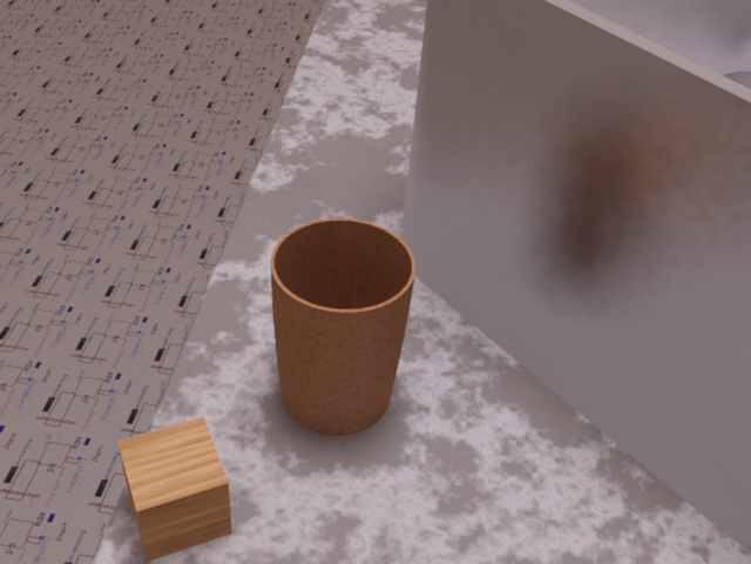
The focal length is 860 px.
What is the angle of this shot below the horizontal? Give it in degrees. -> 41 degrees
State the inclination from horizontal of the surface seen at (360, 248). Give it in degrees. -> 89 degrees
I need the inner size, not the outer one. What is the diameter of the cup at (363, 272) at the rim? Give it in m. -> 0.052 meters
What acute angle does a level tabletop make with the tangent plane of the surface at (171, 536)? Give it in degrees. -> 90 degrees
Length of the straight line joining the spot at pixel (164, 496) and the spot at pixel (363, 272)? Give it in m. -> 0.123 meters
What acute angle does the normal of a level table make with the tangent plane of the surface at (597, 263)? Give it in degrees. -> 0 degrees
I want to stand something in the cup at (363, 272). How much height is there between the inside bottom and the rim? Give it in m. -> 0.070 meters
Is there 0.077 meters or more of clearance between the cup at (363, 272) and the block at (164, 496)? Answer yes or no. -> No
